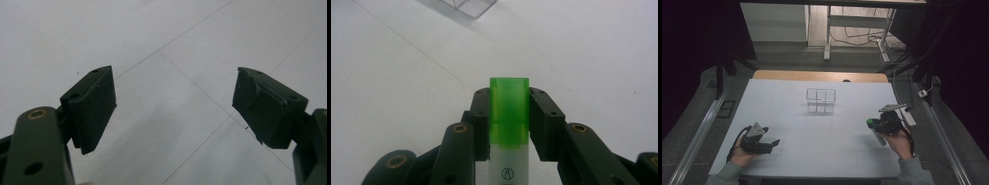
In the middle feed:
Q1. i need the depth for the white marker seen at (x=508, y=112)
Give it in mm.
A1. 92 mm.

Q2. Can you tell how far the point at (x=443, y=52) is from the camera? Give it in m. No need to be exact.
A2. 0.24 m.

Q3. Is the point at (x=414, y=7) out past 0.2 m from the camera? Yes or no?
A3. Yes.

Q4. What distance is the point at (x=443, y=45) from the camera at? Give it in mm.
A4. 244 mm.

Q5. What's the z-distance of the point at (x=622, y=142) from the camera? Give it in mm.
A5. 176 mm.

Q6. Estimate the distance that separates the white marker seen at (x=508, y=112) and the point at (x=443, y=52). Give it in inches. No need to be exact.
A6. 7 in.

